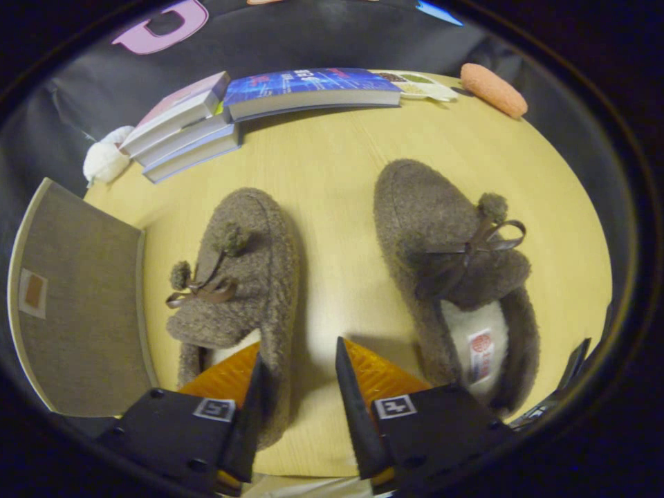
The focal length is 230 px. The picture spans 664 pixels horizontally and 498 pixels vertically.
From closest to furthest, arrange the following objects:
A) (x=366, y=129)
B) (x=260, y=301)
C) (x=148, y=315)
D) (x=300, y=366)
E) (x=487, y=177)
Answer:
(x=260, y=301), (x=300, y=366), (x=148, y=315), (x=487, y=177), (x=366, y=129)

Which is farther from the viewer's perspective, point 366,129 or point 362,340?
point 366,129

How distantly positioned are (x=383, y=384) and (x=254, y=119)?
407 millimetres

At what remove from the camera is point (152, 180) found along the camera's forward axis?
264 millimetres

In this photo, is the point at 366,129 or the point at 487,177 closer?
the point at 487,177

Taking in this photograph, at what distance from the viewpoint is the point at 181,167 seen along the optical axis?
26.7cm

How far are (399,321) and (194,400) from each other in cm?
15.2

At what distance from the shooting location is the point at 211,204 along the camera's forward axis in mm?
235

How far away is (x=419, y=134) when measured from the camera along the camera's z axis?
9.85 inches

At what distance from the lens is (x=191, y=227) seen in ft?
0.742

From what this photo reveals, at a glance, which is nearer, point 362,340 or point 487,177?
point 362,340

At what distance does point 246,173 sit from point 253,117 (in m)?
0.106

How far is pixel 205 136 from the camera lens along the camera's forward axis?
0.244 meters

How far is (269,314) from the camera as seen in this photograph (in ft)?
0.403

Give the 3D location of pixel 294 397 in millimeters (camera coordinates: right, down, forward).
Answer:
(-26, 137, 144)

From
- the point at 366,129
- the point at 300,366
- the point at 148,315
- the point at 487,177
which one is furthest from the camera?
the point at 366,129

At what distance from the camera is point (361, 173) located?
22.6 centimetres

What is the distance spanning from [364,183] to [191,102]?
0.283 meters

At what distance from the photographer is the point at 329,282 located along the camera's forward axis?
0.182 m

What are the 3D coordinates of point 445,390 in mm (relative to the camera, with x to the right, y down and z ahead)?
(48, 63, 64)

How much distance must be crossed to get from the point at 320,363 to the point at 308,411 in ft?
0.175

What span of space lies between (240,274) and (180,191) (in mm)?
222

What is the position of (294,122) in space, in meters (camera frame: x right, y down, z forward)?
(-0.049, -0.212, 0.280)
